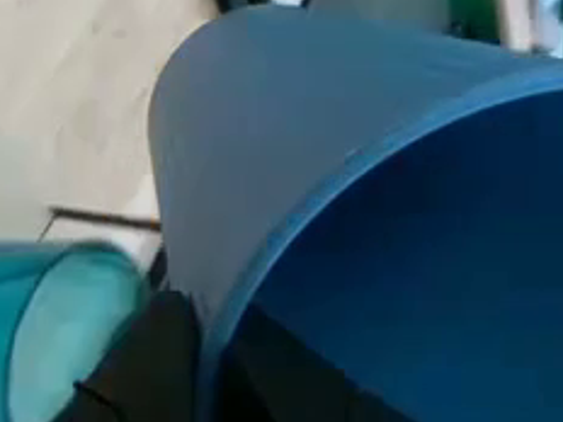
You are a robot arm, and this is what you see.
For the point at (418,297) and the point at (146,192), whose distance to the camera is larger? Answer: The point at (146,192) is deeper.
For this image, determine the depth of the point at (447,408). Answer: Approximately 149 millimeters.
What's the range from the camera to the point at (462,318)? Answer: Around 157 millimeters.
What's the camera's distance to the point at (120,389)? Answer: I'd say 73 millimeters.
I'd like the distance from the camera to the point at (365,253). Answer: Close to 173 millimeters.
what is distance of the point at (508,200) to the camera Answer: About 153 millimeters.
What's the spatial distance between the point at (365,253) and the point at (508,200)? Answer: Around 33 millimeters, point to point.
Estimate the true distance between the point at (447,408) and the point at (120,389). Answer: Best guess: 90 millimeters.
